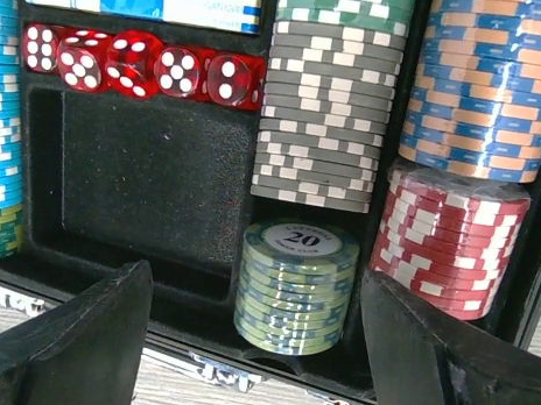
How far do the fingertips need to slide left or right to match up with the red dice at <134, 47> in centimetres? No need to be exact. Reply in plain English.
Roughly 4 cm to the left for the red dice at <134, 47>.

